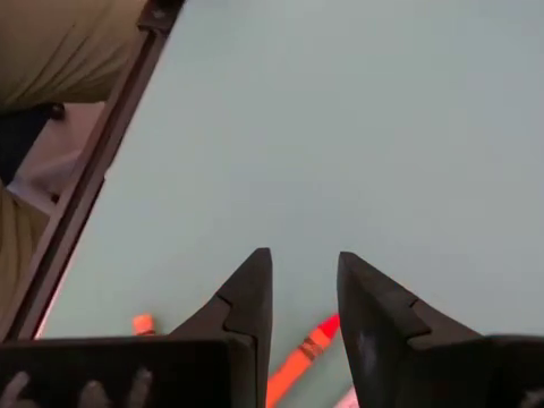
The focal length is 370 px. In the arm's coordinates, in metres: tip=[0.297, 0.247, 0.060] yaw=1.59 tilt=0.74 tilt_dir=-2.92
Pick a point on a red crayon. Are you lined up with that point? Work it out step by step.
Red crayon: at (307, 345)
Going straight down, the gripper lands at: (319, 293)
Error right in the picture ≈ -0.005 m
Error up in the picture ≈ -0.021 m
Picture right, in the arm's axes = (cos(yaw), sin(yaw)) = (cos(1.59), sin(1.59)) = (-0.019, 1.000)
Picture up, in the arm's axes = (-sin(yaw), cos(yaw)) = (-1.000, -0.019)
Move = error right × picture right + error up × picture up = -0.005 × (-0.019, 1.000) + (-0.021) × (-1.000, -0.019) = (0.021, -0.005) m
Target = tip + move = (0.297, 0.247) + (0.021, -0.005) = (0.318, 0.242) m
Distance to move = √(0.021² + (-0.005)²) = 0.022 m
Lined up (within 0.02 m)? 0.022 ≥ 0.02, so no
